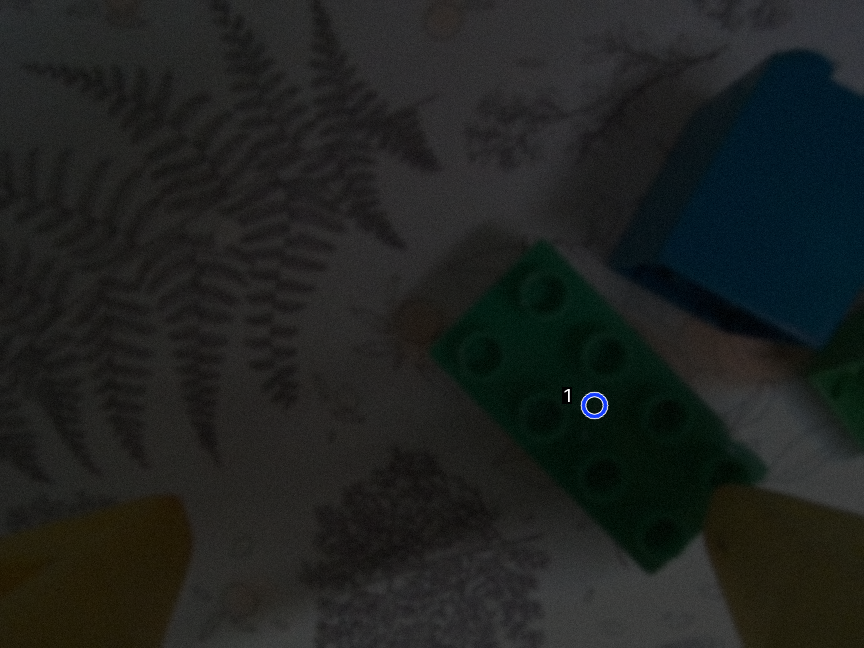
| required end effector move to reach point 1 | 2.9 cm to the right, 1.2 cm up, 1.7 cm forward |
